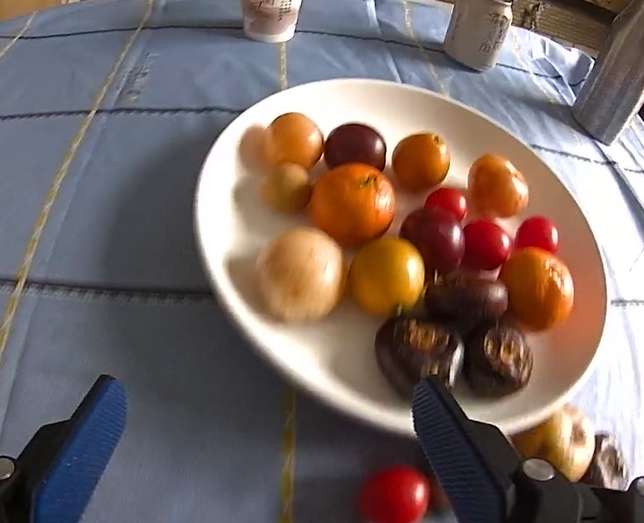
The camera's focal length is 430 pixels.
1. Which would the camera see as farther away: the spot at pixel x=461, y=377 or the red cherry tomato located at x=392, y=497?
the spot at pixel x=461, y=377
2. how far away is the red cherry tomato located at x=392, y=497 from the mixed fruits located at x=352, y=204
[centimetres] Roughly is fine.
about 14 centimetres
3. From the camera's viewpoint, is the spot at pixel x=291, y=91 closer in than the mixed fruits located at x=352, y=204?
no
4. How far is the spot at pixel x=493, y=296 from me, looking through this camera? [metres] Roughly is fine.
about 0.20 metres
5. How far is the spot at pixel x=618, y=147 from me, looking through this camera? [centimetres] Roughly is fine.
about 41 centimetres
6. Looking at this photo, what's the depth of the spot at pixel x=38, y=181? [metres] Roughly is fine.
about 0.25 metres
